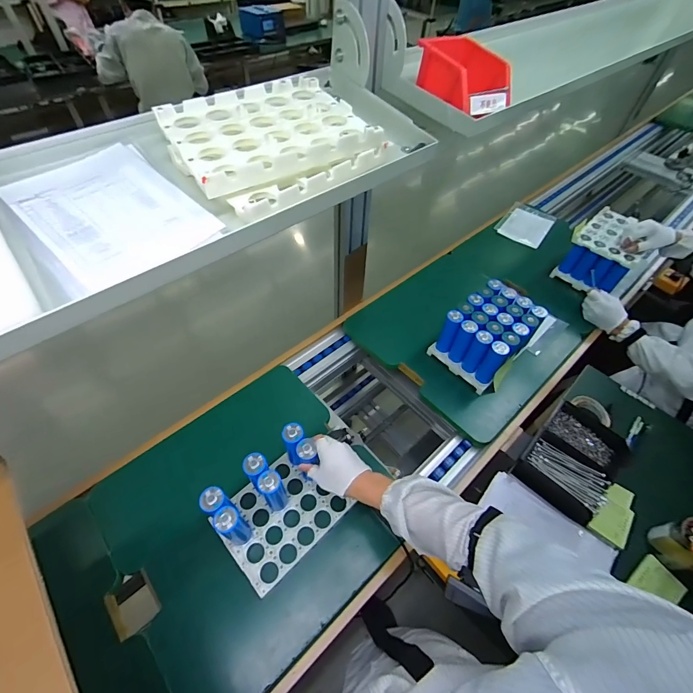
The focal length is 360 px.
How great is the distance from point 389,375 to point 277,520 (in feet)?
1.77

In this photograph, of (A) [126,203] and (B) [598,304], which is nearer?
(A) [126,203]

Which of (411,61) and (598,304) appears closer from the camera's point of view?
(411,61)

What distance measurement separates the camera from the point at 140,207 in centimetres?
41.2

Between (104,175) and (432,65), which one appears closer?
(104,175)

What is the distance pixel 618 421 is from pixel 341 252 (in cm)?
82.4

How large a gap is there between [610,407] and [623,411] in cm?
6.0

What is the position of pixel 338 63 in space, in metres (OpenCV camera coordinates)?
(-0.013, -0.466, 0.587)

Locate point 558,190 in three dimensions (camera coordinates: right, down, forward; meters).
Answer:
(1.030, -0.758, 1.731)

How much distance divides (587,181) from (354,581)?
2.71m

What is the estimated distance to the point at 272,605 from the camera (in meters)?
0.66

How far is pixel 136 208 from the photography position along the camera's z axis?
410 mm

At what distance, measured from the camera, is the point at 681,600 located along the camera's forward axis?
66.1cm

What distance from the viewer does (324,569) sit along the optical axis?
2.212ft

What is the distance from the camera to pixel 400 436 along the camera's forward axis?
1382 millimetres

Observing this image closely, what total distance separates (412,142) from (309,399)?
59.4 cm

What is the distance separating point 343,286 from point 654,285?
110.7 centimetres

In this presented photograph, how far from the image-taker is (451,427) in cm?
88.1

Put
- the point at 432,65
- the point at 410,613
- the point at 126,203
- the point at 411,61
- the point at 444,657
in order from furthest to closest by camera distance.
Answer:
the point at 410,613
the point at 411,61
the point at 432,65
the point at 444,657
the point at 126,203

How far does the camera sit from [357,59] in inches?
22.18

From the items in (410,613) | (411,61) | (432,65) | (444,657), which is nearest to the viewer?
(444,657)

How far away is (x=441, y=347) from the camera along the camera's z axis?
0.96 metres

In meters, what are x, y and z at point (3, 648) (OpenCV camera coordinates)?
(-0.372, 0.328, 0.387)
